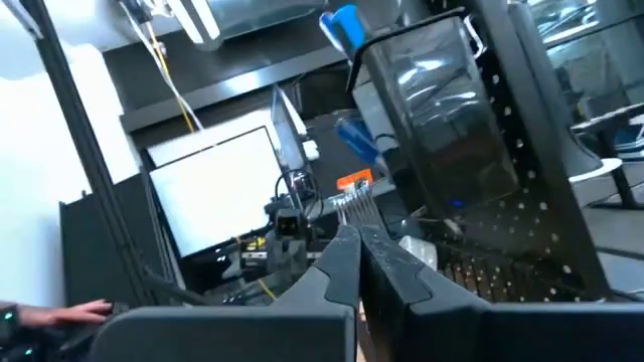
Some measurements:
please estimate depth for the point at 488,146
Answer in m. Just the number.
0.229

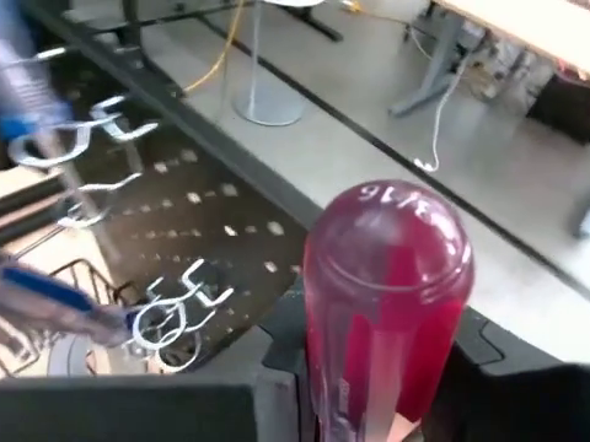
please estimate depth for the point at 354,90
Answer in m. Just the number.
2.507

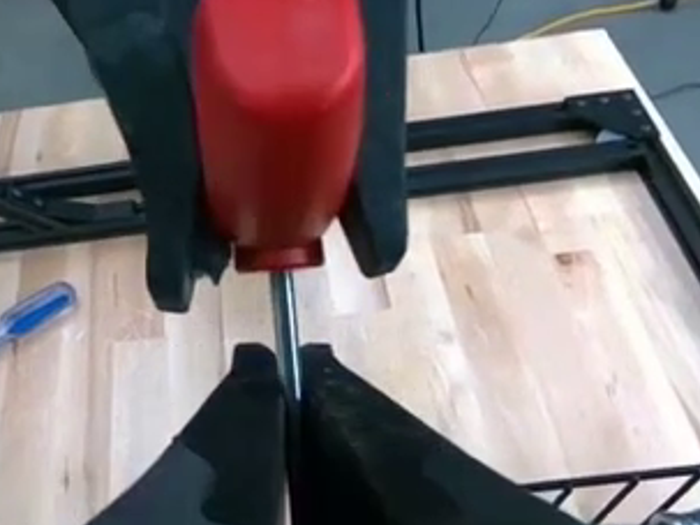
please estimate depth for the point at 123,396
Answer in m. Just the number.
0.542

